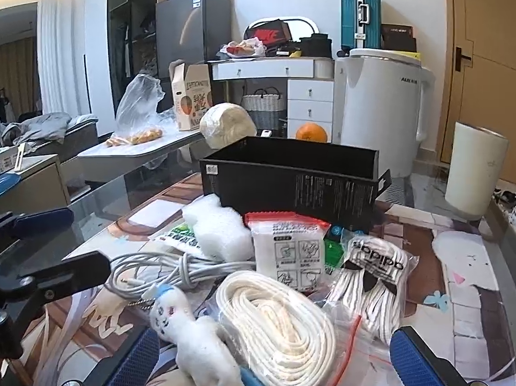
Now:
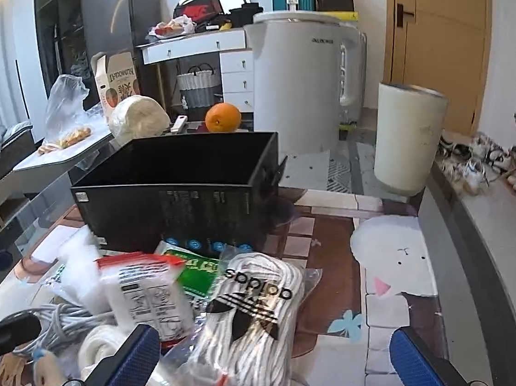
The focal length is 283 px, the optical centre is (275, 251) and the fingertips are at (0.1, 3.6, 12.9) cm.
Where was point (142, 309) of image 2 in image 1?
[288, 259]
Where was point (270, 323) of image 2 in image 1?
[389, 283]
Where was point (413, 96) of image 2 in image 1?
[481, 134]
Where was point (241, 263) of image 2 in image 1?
[362, 240]
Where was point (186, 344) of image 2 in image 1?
[321, 294]
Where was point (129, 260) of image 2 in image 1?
[278, 218]
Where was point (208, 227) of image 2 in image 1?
[332, 212]
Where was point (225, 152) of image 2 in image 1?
[340, 157]
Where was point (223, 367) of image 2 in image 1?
[358, 310]
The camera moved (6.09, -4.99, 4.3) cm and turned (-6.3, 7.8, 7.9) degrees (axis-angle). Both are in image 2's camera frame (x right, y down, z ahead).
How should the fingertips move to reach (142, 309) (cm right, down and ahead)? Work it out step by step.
Same point in image 1: (288, 259)
Lens distortion: too large to triangulate
Depth ~ 15.3 cm
Right of the camera ~ -7.9 cm
Down from the camera ~ 3.5 cm
Offset = (right, down, depth) - fingertips = (-7.9, 3.5, 15.3) - (0.1, 3.6, 12.9) = (-8.0, -0.1, 2.4) cm
Between the fingers? no
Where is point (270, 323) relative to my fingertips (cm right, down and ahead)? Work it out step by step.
Same point in image 1: (389, 283)
Lens distortion: small
With the camera's turn undone = (389, 283) rotated by (6.3, -7.8, -7.9) degrees = (347, 238)
Parallax in y = 238 - 323 = -85 px
Pixels from centre = 238 - 251 = -13 px
Depth = (focal length * move down - pixels from centre * move ahead) / parallax = (283 * (-4.99) - (-13) * 4.3) / (-85) = (-1412.17 - (-55.9)) / (-85) = -1356.27 / (-85) = 16.0 cm
Right of the camera ~ -0.3 cm
Down from the camera ~ 4.2 cm
Offset = (right, down, depth) - fingertips = (-0.3, 4.2, 16.0) - (0.1, 3.6, 12.9) = (-0.4, 0.6, 3.1) cm
Between the fingers? no
